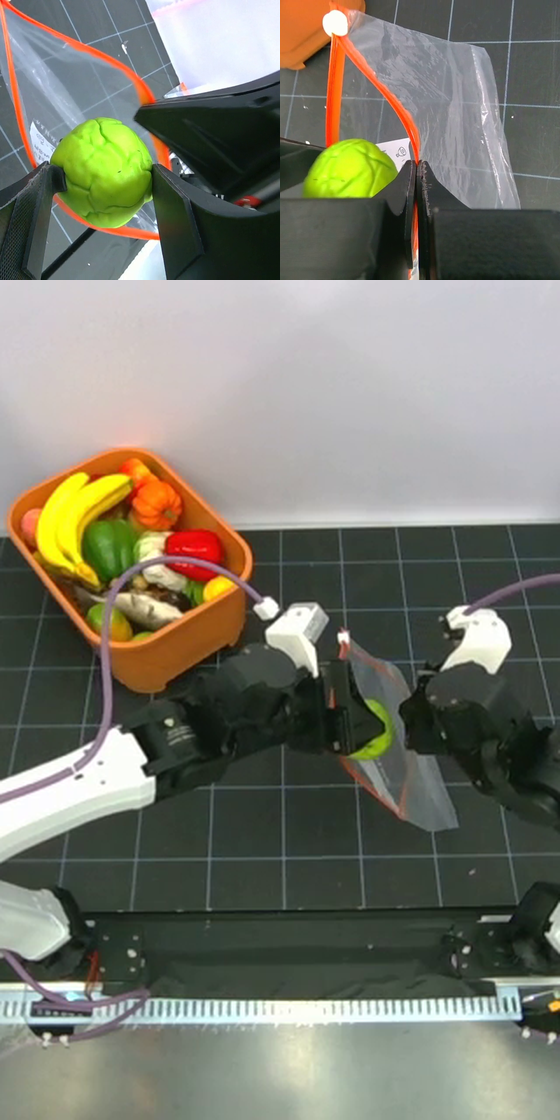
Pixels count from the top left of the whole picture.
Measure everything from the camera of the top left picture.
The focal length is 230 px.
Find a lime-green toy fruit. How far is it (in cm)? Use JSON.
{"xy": [103, 169], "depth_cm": 12.5}
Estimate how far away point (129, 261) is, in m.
0.44
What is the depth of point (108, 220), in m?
0.13
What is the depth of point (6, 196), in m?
0.09
